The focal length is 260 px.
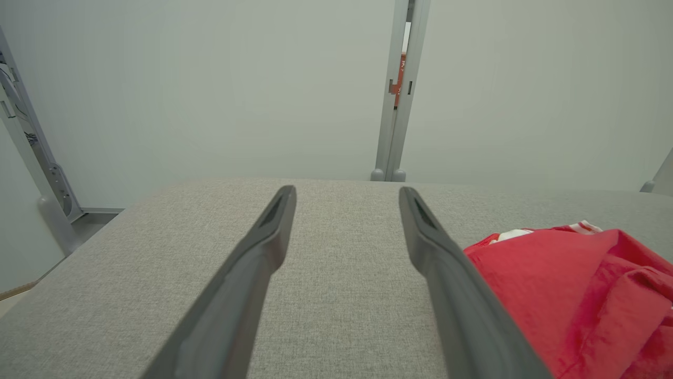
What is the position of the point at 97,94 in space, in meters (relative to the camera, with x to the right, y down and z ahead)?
(-0.637, -0.227, 0.650)

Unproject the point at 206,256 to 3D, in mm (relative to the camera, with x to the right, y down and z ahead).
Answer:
(-139, 81, 270)

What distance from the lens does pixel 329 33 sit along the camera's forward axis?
617mm

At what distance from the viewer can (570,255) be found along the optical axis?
0.199 m

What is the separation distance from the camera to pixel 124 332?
0.196 metres

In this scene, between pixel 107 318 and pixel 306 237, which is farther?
pixel 306 237

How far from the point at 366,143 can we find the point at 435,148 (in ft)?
0.678

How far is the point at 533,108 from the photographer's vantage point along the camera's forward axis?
28.22 inches

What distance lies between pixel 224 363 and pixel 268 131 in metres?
0.712

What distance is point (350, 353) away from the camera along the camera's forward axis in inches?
7.49

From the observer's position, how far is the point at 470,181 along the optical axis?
82.0 cm

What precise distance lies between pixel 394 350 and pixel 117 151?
0.893 meters

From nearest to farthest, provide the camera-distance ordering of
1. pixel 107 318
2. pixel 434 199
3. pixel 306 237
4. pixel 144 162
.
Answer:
1. pixel 107 318
2. pixel 306 237
3. pixel 434 199
4. pixel 144 162

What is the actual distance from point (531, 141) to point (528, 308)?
0.767m

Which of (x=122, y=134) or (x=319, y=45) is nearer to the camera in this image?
(x=319, y=45)

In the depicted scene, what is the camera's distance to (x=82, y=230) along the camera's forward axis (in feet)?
2.633

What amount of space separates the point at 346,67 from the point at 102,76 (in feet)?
2.058

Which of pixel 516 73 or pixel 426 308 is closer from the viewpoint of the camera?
pixel 426 308

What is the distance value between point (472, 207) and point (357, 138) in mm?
421

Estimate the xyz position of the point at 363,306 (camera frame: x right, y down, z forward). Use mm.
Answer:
(22, 110, 224)

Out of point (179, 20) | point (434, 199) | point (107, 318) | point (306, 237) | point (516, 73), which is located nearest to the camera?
point (107, 318)

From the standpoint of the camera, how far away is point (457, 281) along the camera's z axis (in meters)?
0.067

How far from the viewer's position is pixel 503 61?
0.655 meters
